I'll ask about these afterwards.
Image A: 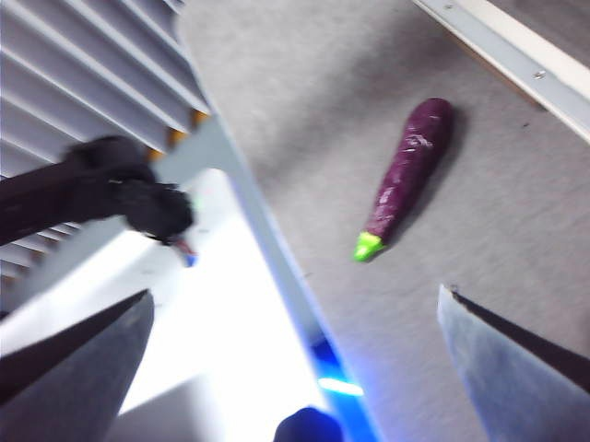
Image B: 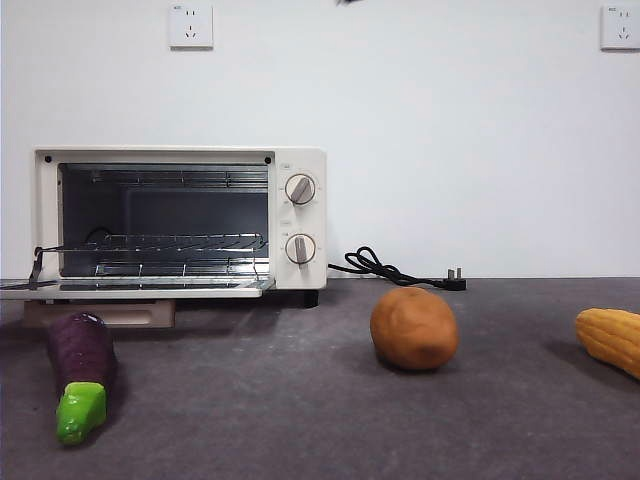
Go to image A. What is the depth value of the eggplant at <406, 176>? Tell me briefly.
Around 37.9 cm.
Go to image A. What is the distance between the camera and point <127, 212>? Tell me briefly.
Approximately 45.7 cm.
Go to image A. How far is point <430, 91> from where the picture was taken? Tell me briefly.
I'd estimate 43.4 cm.
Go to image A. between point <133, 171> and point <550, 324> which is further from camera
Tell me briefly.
It would be point <133, 171>.
